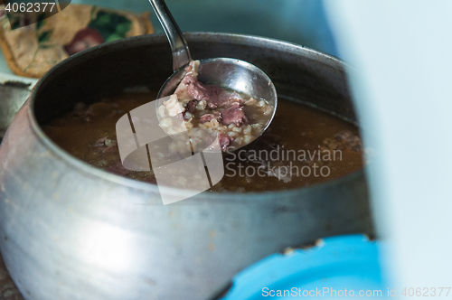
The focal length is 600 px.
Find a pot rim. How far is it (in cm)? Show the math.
Pixel: (151, 186)
Edge pixels: (29, 110), (362, 170)
Apparent span = sqrt((362 - 29)**2 + (170 - 110)**2) = 338 px
True span ~ 28.0 cm
Depth = focal length * true span / apparent span = 600 * 28.0 / 338 = 49.7 cm
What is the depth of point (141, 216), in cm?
46.7
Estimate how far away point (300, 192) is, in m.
0.47
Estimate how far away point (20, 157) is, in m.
0.52
